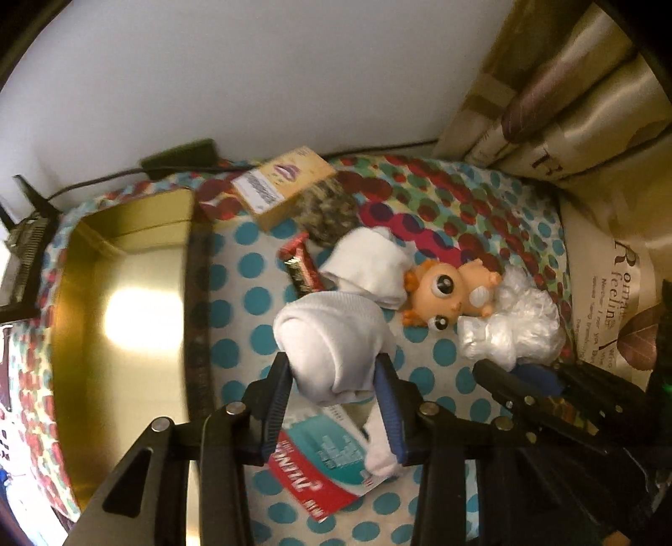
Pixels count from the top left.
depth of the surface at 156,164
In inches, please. about 8.9 inches
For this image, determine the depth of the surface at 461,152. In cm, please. about 26.8 centimeters
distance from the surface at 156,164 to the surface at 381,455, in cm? about 35.6 centimeters
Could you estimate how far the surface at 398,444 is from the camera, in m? about 0.068 meters
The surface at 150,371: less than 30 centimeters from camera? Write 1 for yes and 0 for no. 1
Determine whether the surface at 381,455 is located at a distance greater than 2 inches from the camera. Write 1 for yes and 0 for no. 1
